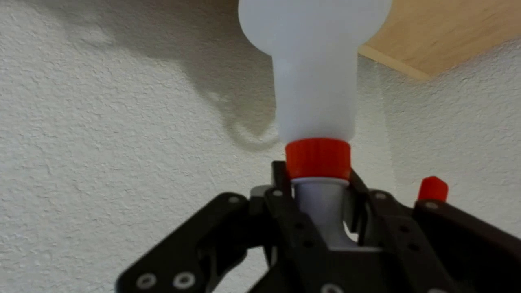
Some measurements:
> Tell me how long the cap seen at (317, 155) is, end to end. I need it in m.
0.032
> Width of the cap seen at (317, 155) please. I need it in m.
0.020
